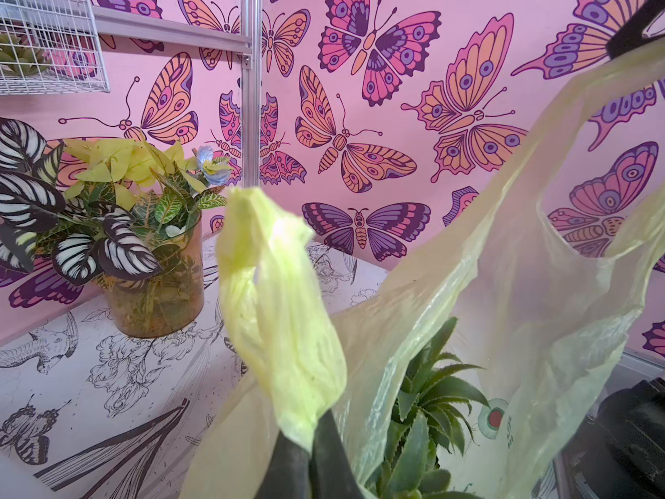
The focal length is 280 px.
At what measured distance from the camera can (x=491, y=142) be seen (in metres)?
0.53

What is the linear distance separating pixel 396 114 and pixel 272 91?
31.3cm

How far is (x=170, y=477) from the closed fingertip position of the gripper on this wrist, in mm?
312

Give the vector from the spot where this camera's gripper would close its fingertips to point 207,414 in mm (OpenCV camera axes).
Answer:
(-153, 147, 252)

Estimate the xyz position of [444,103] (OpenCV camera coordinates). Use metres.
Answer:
(0.204, -0.253, 0.530)

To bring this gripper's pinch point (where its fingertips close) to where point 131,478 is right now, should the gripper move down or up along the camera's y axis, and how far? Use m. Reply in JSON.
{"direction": "down", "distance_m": 0.178}

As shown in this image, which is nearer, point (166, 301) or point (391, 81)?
point (166, 301)

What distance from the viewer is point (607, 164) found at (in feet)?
1.56

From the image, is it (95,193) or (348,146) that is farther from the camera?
(348,146)

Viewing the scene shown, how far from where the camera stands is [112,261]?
0.853 feet

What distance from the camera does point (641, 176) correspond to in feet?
1.53

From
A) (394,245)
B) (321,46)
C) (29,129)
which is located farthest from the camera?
(394,245)

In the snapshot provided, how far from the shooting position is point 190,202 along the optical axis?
0.36m

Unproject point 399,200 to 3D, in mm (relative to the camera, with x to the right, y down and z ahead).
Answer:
(146, -104, 643)

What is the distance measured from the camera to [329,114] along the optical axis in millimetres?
632

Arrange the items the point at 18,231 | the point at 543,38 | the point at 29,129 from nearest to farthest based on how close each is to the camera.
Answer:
1. the point at 18,231
2. the point at 29,129
3. the point at 543,38

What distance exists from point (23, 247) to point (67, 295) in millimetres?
313

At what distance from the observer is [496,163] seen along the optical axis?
0.54 metres

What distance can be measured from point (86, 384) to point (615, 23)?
2.778ft

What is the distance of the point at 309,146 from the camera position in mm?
687

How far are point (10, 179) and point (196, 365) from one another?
0.29 m

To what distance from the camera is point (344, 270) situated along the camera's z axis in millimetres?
652

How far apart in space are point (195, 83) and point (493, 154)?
60.3 centimetres

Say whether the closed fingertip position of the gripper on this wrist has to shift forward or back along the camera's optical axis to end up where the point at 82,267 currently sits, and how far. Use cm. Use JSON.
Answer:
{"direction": "forward", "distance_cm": 17.0}

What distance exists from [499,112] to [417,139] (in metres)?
0.14

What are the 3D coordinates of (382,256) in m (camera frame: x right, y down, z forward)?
(0.123, 0.015, 0.721)

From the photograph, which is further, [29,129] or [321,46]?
[321,46]
